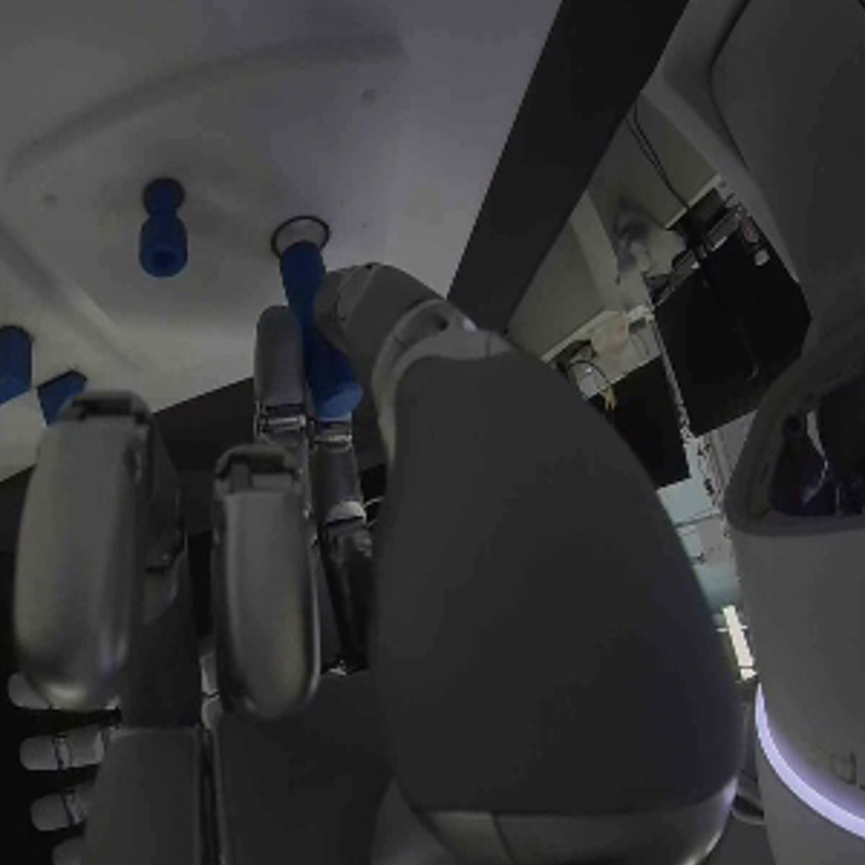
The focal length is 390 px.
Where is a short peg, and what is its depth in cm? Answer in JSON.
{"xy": [162, 229], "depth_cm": 8.4}
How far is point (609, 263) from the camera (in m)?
1.045
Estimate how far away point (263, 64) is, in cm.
7.3
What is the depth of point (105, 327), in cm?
12.3
